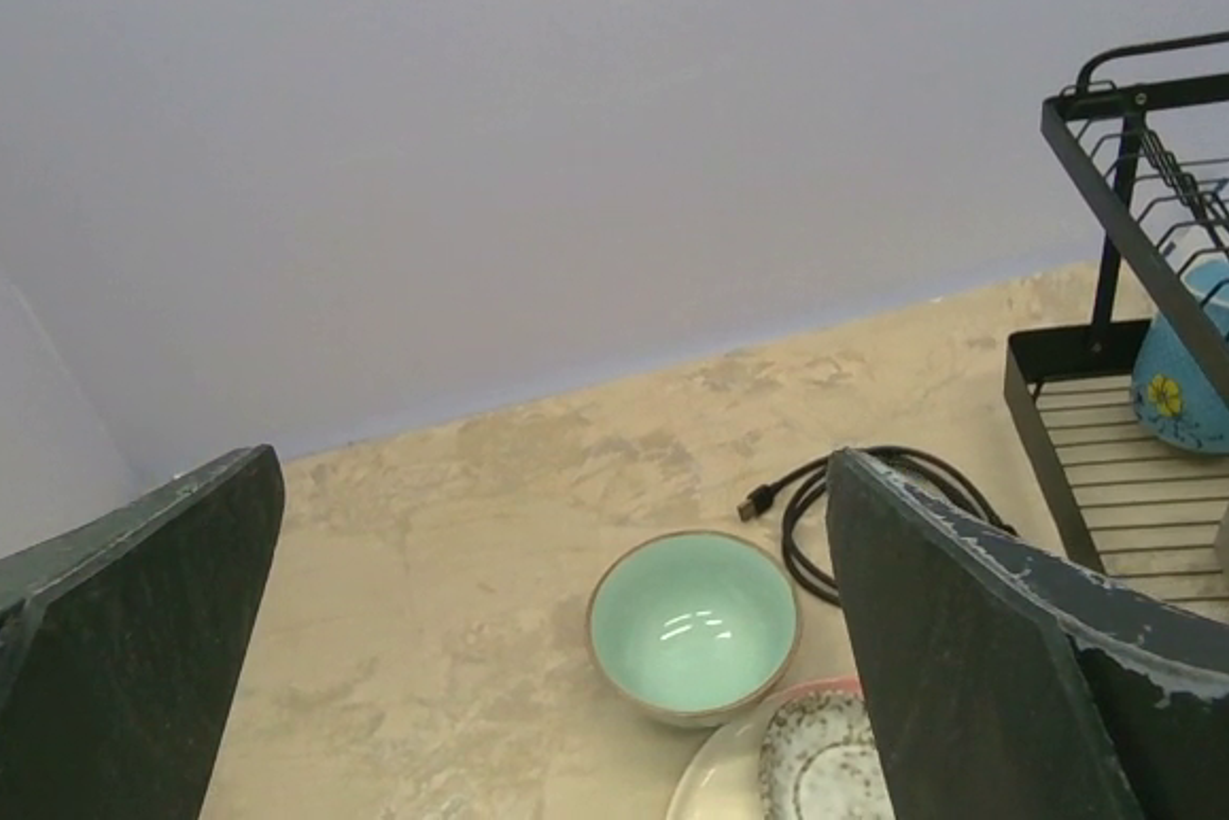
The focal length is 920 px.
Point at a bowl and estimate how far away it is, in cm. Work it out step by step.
Pixel: (693, 602)
Endpoints: (624, 694), (765, 553)
Span in pixels = √((765 − 624)² + (694 − 553)²) = 199 px
Real span ≈ 11.2 cm
Depth = focal length × real span / span in pixels = 920 × 11.2 / 199 = 51.8 cm
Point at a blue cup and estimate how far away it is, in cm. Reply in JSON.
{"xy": [1181, 406], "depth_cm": 56.7}
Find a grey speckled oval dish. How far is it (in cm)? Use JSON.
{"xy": [818, 750], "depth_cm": 47.9}
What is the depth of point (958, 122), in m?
0.723
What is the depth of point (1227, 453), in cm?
57.2
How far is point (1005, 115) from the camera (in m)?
0.725
